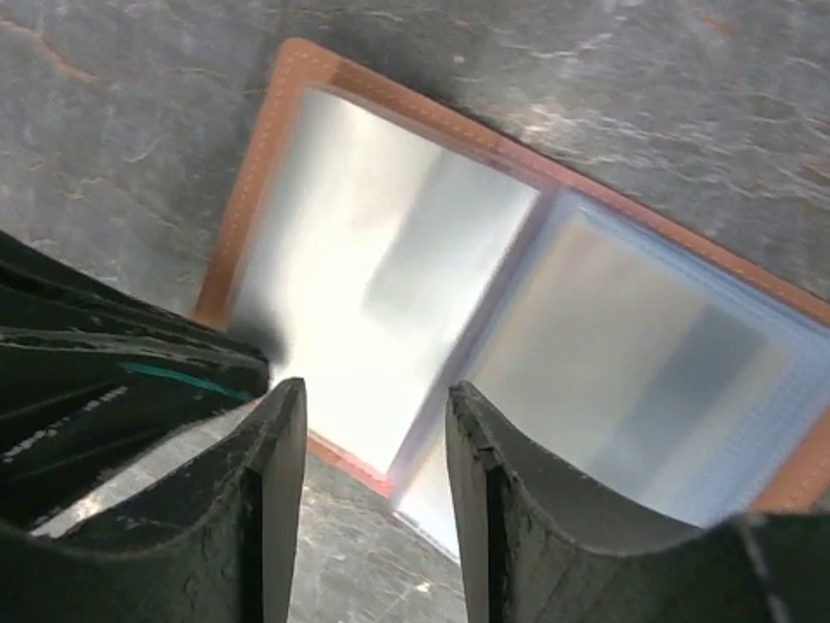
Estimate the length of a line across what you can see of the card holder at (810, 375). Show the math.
Actual span ≈ 17.2 cm
Edge pixels: (225, 216), (804, 505)
Span in pixels = √((804 - 225)² + (505 - 216)²) = 647 px
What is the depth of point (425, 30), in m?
0.173
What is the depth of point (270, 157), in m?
0.201
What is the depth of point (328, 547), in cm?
21.4
